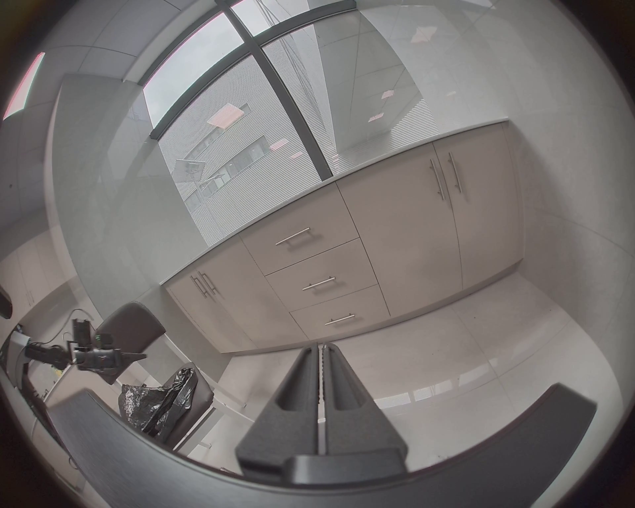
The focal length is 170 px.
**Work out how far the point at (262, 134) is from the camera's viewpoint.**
Approximately 95.4cm.

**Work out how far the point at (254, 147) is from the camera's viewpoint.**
Approximately 101.3cm.

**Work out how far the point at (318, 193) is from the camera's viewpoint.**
Approximately 58.1cm.

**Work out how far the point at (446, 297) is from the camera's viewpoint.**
Approximately 67.9cm.

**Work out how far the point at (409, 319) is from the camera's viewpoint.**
Approximately 82.0cm.

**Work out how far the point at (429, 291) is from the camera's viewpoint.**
Approximately 67.7cm.

